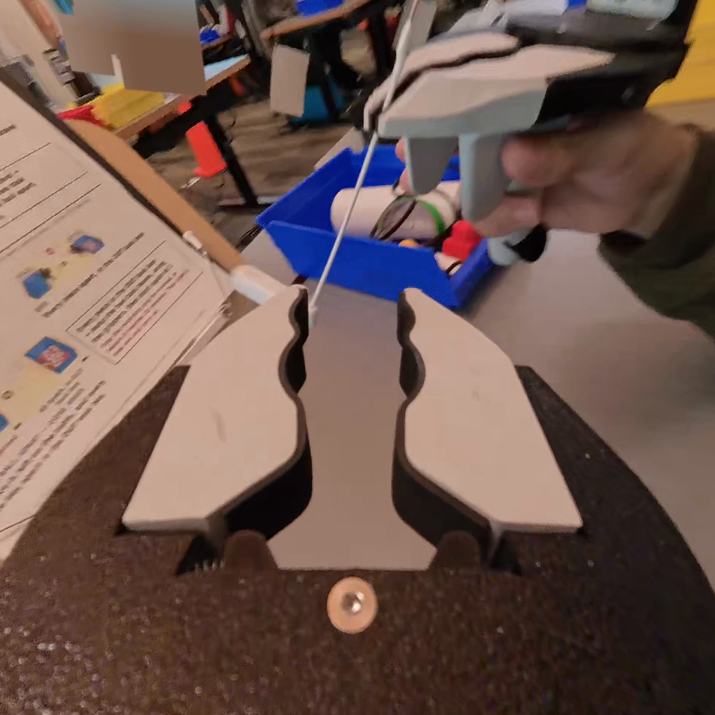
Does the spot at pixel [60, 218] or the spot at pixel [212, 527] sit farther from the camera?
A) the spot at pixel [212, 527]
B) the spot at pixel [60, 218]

B

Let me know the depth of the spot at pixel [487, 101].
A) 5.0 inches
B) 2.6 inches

A

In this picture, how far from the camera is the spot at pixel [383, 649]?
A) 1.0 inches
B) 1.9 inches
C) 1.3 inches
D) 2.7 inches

B

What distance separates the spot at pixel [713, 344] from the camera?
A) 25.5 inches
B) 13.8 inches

B

